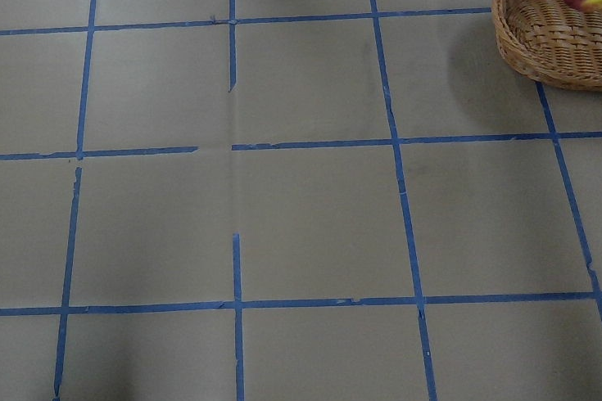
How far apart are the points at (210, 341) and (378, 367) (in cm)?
22.1
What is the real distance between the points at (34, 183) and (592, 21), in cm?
92.0
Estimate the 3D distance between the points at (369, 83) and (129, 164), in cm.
40.3
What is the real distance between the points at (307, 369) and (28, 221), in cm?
45.4
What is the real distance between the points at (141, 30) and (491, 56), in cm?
58.0
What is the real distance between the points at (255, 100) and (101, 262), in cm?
34.4
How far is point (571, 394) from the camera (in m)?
0.720
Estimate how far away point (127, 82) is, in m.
0.942
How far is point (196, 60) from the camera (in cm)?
95.3
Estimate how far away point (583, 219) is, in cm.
80.8
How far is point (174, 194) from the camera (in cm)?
85.9
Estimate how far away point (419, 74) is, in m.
0.919
